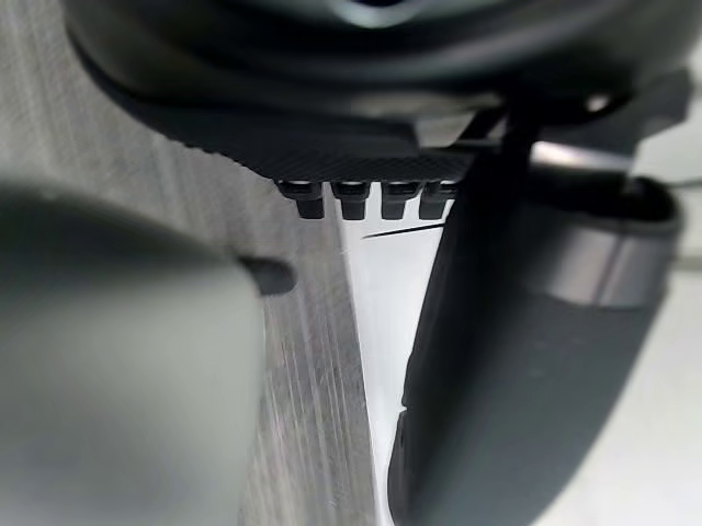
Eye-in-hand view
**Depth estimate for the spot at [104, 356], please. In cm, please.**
approximately 10.6 cm

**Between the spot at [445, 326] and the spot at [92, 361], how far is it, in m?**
approximately 0.113 m

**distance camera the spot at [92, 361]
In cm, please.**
approximately 10.3 cm

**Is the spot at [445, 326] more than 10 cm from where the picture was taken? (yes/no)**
no

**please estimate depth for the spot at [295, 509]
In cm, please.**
approximately 65.5 cm

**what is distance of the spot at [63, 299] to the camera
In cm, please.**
approximately 10.1 cm

